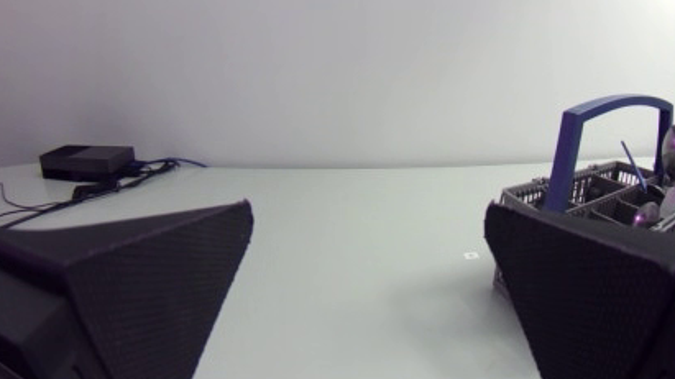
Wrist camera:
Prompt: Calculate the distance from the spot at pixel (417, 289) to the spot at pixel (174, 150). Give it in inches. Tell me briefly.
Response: Between the spot at pixel (417, 289) and the spot at pixel (174, 150), the distance is 26.8 in.

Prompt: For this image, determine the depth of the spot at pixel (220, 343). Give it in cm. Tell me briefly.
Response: Relative to the camera, the spot at pixel (220, 343) sits at a depth of 32.0 cm.

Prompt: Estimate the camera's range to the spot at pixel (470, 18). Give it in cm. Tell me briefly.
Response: From the lens, the spot at pixel (470, 18) is about 69.4 cm away.

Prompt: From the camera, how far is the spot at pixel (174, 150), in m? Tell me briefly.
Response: From the viewpoint of this photo, the spot at pixel (174, 150) is 0.838 m away.

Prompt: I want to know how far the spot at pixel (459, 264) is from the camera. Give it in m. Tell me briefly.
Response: Looking through the camera, the spot at pixel (459, 264) is about 0.437 m away.

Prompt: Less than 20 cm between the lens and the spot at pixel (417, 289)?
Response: no

